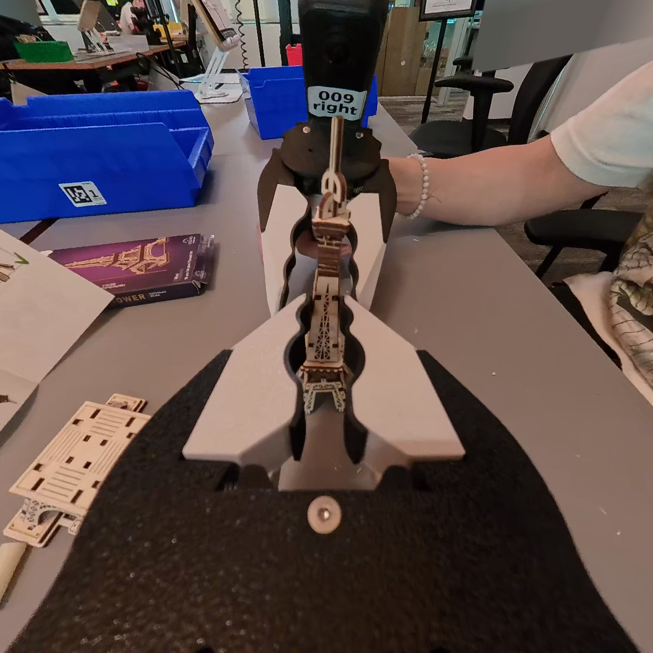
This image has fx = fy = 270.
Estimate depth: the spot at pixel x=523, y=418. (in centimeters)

18.6

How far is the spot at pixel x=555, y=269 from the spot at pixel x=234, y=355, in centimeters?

182.4

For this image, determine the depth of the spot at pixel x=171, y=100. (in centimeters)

45.2

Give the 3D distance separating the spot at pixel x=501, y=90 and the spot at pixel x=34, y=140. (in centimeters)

120.3

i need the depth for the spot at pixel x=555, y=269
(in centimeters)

141.9

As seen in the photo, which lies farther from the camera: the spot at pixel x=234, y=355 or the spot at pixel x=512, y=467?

spot at pixel x=234, y=355

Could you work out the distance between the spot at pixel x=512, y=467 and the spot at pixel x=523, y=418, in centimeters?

15.8

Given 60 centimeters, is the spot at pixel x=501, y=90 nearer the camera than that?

nope

